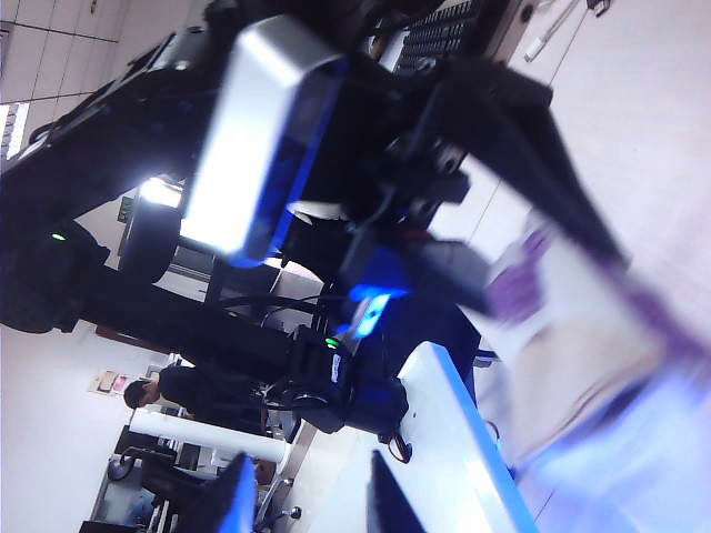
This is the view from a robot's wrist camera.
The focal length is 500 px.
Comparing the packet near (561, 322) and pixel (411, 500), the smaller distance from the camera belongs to the packet near (561, 322).
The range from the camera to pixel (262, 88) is 0.140 meters.
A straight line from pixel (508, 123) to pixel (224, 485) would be 0.135 meters long.
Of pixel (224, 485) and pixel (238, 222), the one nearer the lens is pixel (224, 485).
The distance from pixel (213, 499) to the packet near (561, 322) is 0.097 meters.
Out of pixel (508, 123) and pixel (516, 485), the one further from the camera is pixel (516, 485).
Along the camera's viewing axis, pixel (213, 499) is 0.082 meters out.
